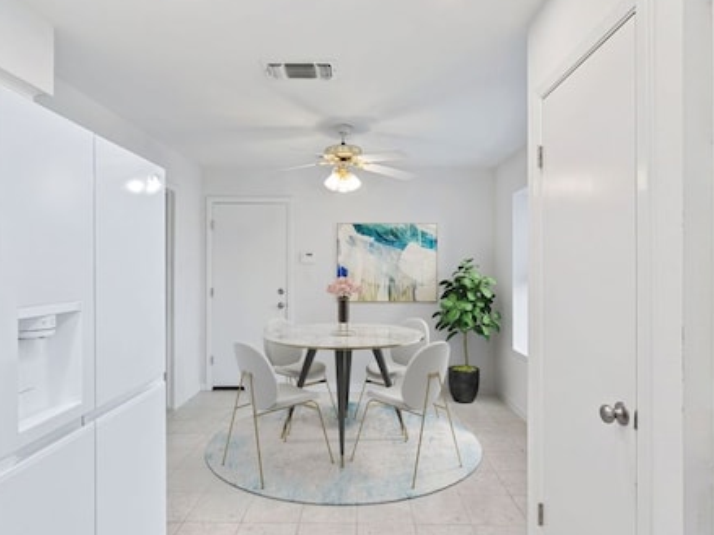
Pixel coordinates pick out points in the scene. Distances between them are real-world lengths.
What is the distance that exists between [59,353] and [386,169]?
2.55 metres

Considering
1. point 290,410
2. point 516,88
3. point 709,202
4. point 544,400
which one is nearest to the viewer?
point 709,202

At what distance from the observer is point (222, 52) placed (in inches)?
92.8

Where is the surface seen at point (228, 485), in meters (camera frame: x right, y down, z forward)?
(-0.77, 1.30, 2.82)

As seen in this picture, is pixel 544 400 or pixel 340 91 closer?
pixel 544 400

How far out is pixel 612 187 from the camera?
4.46 ft

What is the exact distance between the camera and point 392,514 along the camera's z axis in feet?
8.07

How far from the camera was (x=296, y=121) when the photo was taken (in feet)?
11.2

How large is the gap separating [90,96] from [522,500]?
3544mm

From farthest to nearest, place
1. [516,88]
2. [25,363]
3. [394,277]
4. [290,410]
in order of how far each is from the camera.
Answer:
[394,277] > [290,410] > [516,88] > [25,363]

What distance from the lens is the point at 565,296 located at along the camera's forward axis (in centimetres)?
167

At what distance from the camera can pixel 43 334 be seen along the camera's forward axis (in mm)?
1264

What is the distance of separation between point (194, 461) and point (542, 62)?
312 cm

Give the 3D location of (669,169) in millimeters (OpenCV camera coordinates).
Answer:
(744, -232, 1103)

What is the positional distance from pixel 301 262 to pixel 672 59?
418 cm

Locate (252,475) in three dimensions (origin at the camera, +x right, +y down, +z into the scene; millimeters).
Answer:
(-644, 1296, 2933)

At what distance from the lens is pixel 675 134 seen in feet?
3.54

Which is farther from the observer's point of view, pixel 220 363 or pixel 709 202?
pixel 220 363

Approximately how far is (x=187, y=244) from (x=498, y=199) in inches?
125

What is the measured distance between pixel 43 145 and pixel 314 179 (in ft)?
12.5

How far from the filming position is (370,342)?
3210mm

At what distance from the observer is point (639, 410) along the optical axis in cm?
122

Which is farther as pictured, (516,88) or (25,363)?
(516,88)
